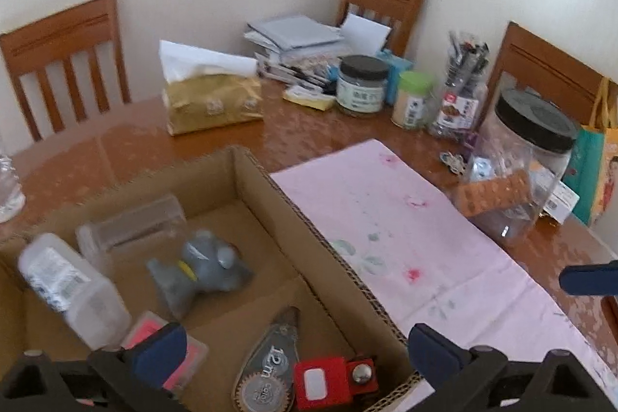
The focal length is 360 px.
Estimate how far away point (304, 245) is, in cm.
25.9
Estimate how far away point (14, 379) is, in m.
0.066
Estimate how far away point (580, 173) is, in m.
0.648
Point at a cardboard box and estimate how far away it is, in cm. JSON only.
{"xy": [225, 193], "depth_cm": 33.7}
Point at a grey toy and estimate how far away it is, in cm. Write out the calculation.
Location: (209, 264)
Opposite edges: (159, 295), (235, 249)
Size in the image = √((235 − 159)² + (295 − 249)²) = 89 px
True size ≈ 6.4 cm
Depth = focal length × true size ÷ size in the image = 360 × 6.4 ÷ 89 = 25.9 cm
